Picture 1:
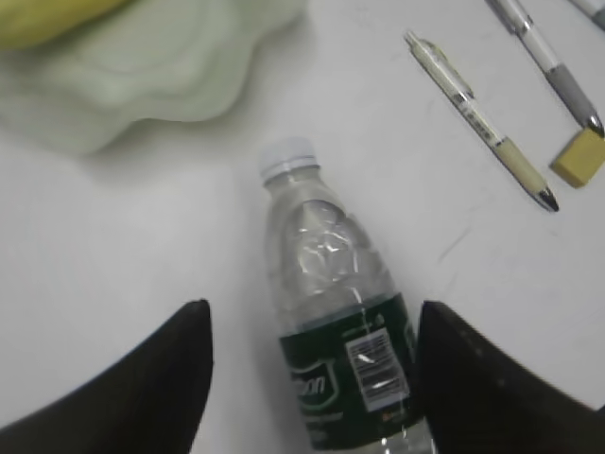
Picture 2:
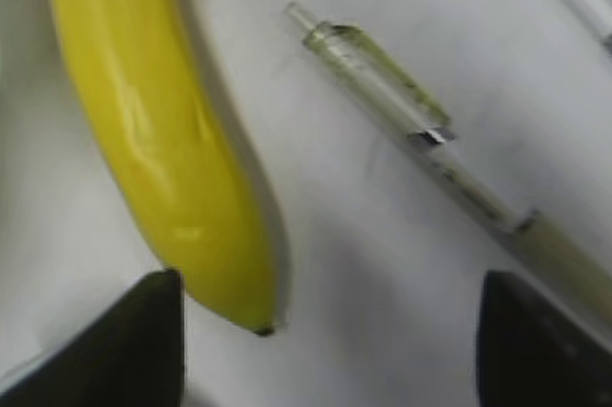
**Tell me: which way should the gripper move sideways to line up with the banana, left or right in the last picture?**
Left.

